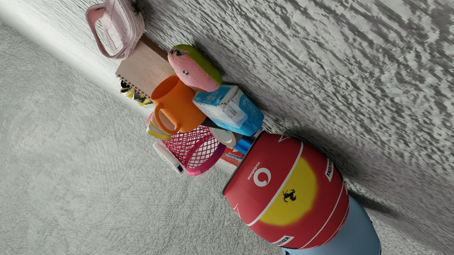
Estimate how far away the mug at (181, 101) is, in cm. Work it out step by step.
Edges: (163, 80), (187, 132)
Real size ≈ 11.6 cm
Size in pixels = √((187 - 163)² + (132 - 80)²) = 57 px
Focal length ≈ 330 px
Depth = focal length · real size / size in pixels = 330 · 11.6 / 57 = 67.2 cm
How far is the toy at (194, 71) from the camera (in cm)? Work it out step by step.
Edges: (172, 46), (215, 90)
Real size ≈ 10.4 cm
Size in pixels = √((215 - 172)² + (90 - 46)²) = 62 px
Depth = focal length · real size / size in pixels = 330 · 10.4 / 62 = 55.4 cm
